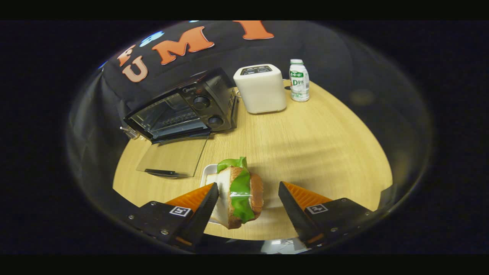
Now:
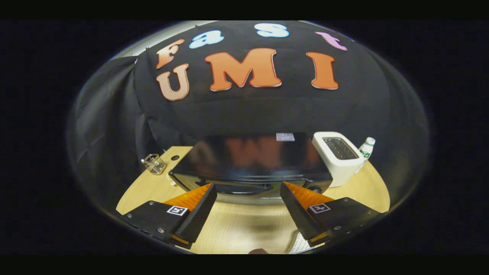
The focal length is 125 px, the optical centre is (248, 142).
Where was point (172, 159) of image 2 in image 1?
hidden
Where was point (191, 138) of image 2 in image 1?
hidden
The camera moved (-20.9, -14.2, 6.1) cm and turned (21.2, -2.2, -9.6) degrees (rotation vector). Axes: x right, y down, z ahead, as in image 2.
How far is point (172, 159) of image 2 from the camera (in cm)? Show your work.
In image 1: hidden, so can't triangulate
Depth: about 68.2 cm
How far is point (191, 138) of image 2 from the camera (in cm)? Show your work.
In image 1: hidden, so can't triangulate
Depth: about 79.2 cm
